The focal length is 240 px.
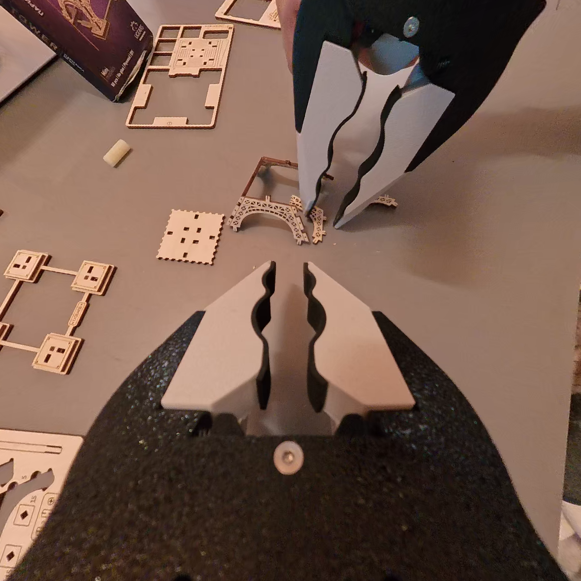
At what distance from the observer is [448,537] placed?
0.040 metres

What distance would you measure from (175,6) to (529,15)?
1.351 ft

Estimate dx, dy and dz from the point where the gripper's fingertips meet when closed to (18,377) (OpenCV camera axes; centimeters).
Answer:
(-19.1, 7.5, 1.9)

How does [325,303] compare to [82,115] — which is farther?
[82,115]

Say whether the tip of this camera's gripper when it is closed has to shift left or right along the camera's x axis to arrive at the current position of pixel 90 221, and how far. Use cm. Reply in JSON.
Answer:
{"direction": "left", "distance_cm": 17.4}

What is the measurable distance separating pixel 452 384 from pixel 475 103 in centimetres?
13.3

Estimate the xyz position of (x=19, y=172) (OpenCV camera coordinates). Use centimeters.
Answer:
(-25.7, -11.2, 23.1)

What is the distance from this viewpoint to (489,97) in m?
0.241

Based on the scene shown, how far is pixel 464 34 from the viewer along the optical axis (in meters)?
0.099

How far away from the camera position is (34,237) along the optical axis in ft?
0.682

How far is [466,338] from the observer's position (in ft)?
0.556

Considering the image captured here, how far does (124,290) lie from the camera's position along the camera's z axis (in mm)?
190

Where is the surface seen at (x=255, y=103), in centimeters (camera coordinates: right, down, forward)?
(-3.6, -19.3, 25.1)

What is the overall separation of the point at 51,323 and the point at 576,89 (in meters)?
0.515

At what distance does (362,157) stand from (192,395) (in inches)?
9.35

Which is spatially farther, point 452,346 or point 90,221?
point 90,221

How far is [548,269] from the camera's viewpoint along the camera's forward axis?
18.3 centimetres

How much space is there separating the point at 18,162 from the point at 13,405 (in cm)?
22.7

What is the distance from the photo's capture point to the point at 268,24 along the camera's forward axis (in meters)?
0.288

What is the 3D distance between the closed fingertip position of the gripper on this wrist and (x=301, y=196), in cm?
6.3

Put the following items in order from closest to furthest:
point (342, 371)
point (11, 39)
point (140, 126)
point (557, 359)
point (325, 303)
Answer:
1. point (342, 371)
2. point (325, 303)
3. point (557, 359)
4. point (140, 126)
5. point (11, 39)

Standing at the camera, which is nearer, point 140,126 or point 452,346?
point 452,346

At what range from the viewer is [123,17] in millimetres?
248

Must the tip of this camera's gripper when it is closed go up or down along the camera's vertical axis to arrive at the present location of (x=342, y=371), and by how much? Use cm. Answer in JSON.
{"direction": "down", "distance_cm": 3.8}

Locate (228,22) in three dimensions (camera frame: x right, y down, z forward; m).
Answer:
(-0.075, -0.327, 0.297)

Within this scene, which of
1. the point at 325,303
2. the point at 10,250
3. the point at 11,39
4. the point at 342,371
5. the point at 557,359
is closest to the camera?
the point at 342,371

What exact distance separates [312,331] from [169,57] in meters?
0.350
